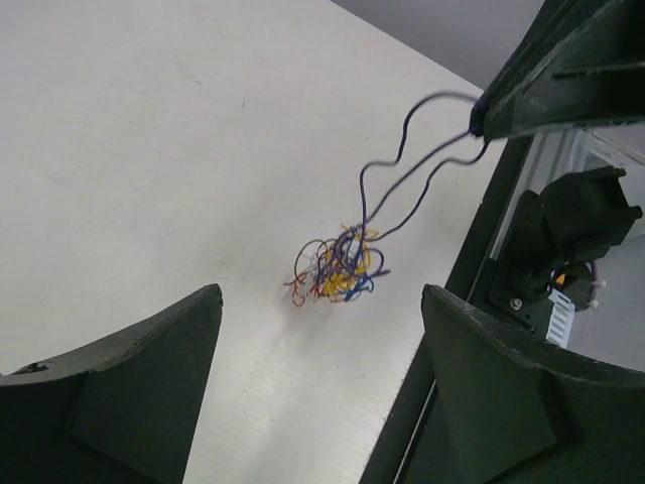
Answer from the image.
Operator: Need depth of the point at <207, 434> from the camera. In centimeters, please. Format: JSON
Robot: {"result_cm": 36.3}
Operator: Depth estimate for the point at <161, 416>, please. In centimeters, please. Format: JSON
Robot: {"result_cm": 9.6}
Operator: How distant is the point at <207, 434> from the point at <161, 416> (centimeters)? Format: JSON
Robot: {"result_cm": 30.4}
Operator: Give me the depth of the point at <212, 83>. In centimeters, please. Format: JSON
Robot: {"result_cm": 53.7}
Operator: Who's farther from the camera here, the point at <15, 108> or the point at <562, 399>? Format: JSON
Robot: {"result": "point at <15, 108>"}
